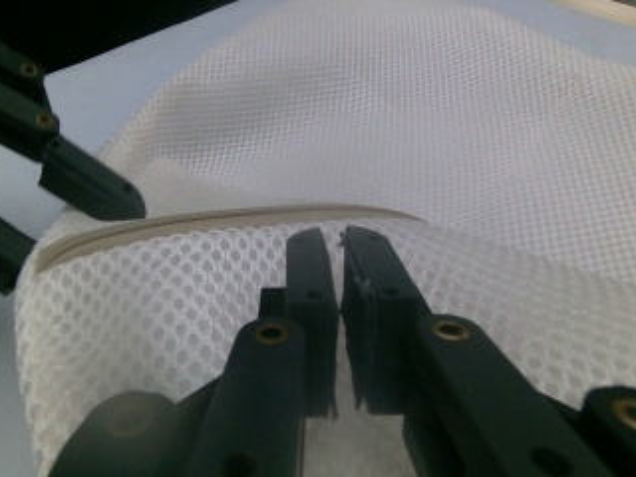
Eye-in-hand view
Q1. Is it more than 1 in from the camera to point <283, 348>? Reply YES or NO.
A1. YES

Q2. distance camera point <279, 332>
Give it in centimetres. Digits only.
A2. 7.1

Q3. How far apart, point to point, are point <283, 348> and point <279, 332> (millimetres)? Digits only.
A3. 6

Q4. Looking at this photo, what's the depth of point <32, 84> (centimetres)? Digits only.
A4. 16.1

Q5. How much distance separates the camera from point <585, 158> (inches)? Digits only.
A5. 9.3

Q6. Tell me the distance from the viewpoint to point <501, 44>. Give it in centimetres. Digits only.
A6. 25.5

